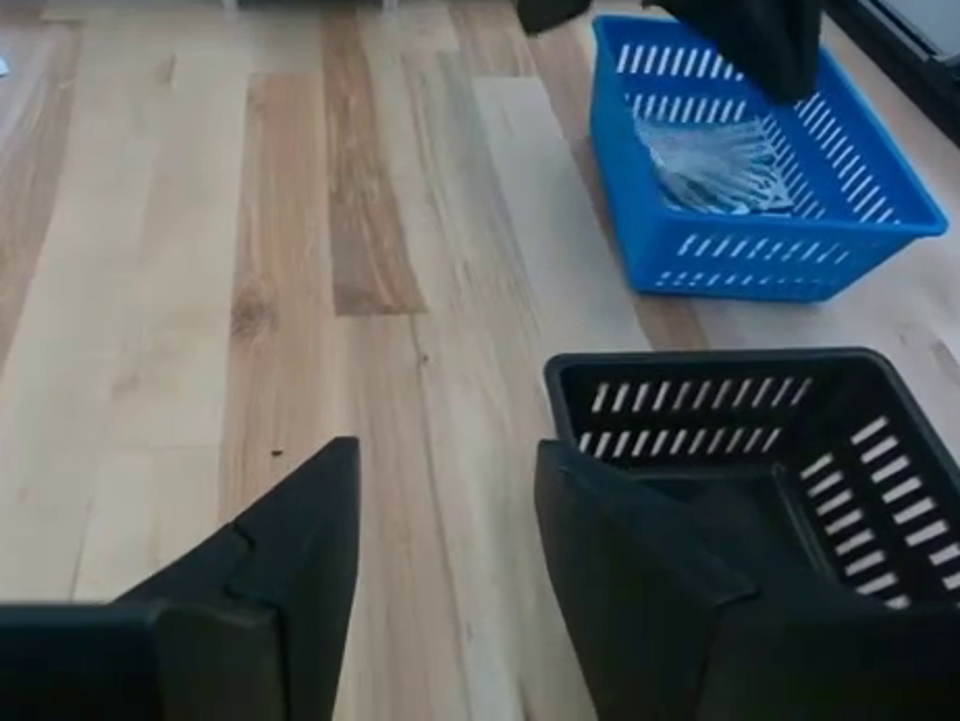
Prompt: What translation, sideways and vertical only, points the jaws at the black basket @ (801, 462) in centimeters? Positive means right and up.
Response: 13.7, -6.6

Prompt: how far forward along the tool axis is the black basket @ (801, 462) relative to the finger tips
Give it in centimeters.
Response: 11.2

